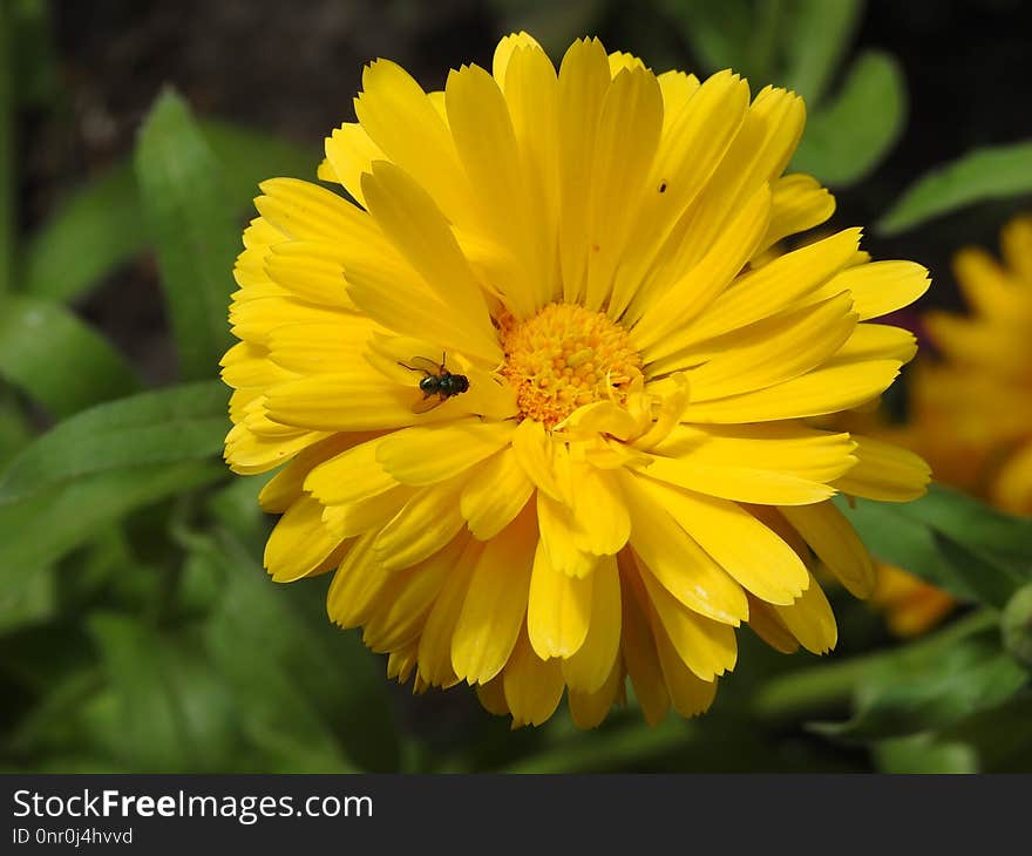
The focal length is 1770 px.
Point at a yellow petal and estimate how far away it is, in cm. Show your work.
Position in the image: (577, 154)
Edge pixels: (570, 301), (584, 39)
Size in pixels = √((584 - 570)² + (301 - 39)²) = 262 px
Real size ≈ 2.5 cm
Distance from the camera = focal length · real size / size in pixels = 1770 · 2.5 / 262 = 16.9 cm
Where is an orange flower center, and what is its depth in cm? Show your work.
Position in the image: (567, 361)
Edge pixels: (506, 361), (640, 360)
Size in pixels = √((640 - 506)² + (361 - 360)²) = 134 px
Real size ≈ 1.4 cm
Distance from the camera = focal length · real size / size in pixels = 1770 · 1.4 / 134 = 18.5 cm
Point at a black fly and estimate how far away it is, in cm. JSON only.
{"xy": [435, 382], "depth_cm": 16.4}
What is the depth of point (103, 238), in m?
0.266
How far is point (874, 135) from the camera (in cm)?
23.3
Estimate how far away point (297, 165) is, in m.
0.261
